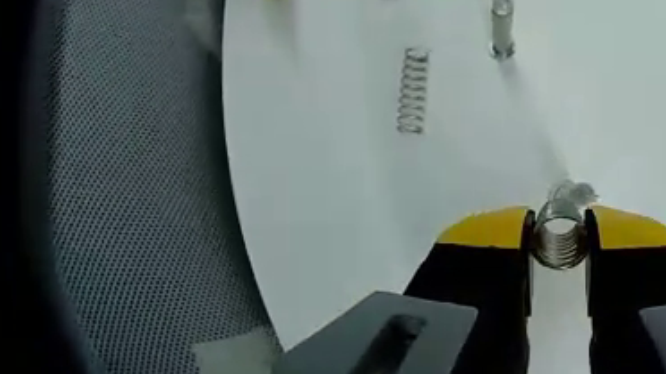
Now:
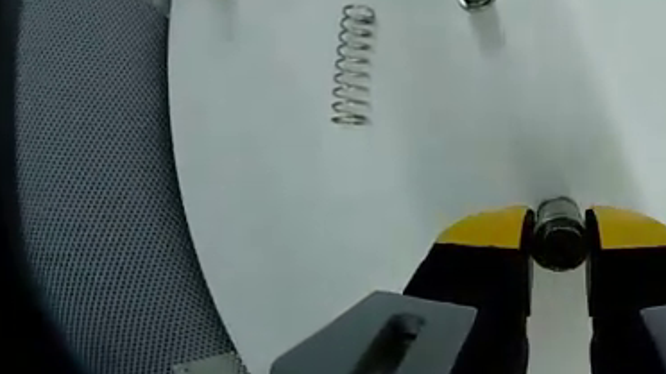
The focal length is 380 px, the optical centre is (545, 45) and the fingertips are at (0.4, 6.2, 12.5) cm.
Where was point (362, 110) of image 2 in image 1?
[419, 123]
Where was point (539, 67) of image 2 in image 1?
[551, 107]
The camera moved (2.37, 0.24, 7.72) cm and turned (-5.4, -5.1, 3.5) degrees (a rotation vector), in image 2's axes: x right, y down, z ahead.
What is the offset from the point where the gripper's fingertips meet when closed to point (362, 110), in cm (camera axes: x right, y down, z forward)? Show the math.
Same point in image 1: (419, 123)
Lens distortion: too large to triangulate
Depth ~ 14.8 cm
Right of the camera ~ -7.9 cm
Down from the camera ~ 2.8 cm
From the fingertips = (right, down, depth) - fingertips = (-7.9, 2.8, 14.8) - (0.4, 6.2, 12.5) = (-8.3, -3.4, 2.3) cm
Between the fingers? no
